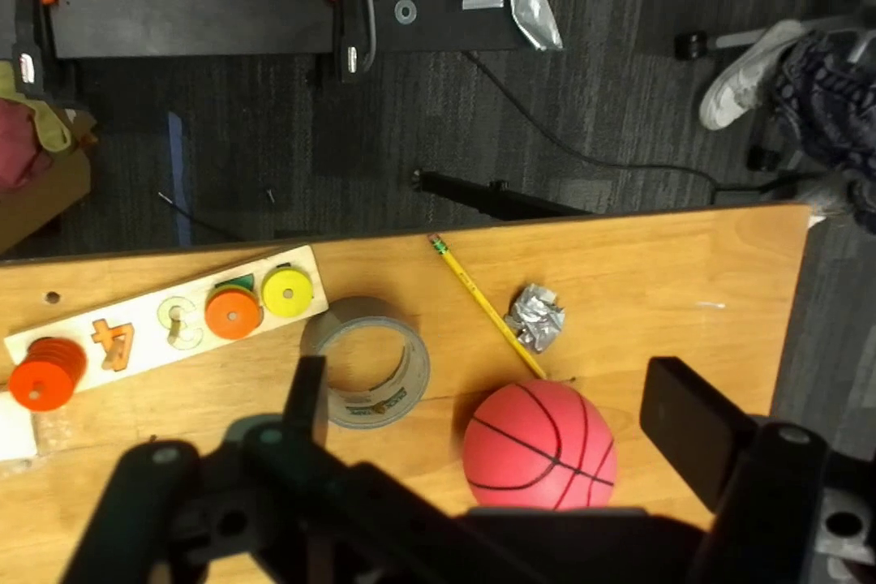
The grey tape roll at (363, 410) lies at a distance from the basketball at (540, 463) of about 135 mm.
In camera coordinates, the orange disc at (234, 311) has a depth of 404 mm.
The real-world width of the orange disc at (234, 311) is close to 36 mm.
